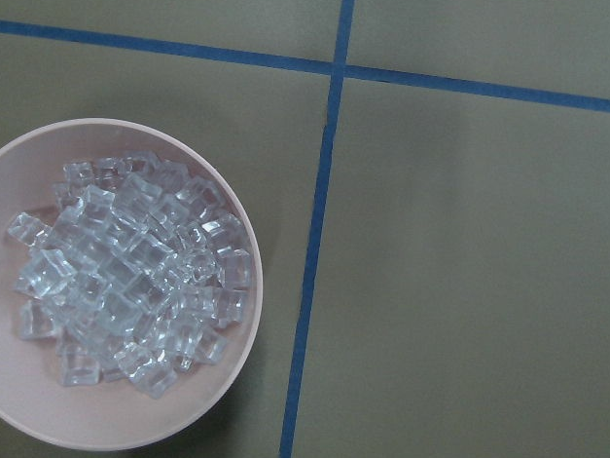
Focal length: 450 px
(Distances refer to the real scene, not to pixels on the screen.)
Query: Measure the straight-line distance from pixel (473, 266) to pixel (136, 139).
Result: 27.1 centimeters
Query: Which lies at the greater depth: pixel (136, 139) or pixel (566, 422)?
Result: pixel (566, 422)
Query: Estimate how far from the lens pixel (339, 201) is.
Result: 36.5 centimeters
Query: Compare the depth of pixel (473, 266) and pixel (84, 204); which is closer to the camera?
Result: pixel (84, 204)
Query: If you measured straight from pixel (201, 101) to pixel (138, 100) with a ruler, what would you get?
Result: 5.2 centimeters
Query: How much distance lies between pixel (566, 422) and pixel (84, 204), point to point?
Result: 41.2 centimeters
